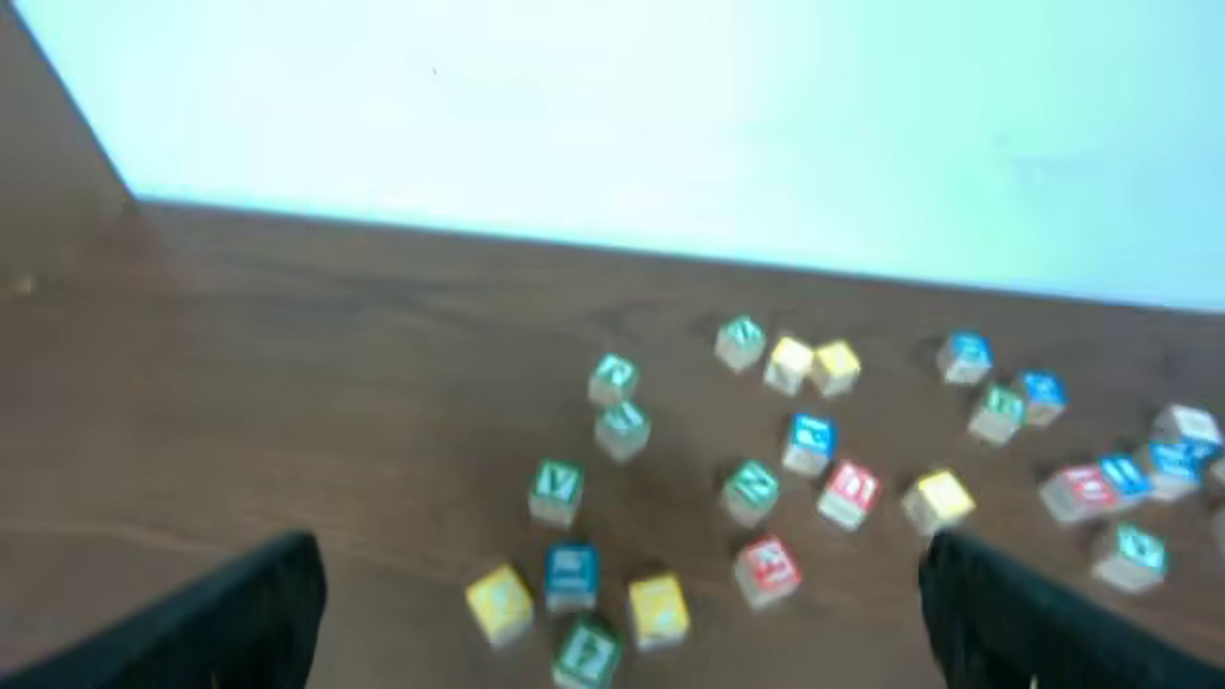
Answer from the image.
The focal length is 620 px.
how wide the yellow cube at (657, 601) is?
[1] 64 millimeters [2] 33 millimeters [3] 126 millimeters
2
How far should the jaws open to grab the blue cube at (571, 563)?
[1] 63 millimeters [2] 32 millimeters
2
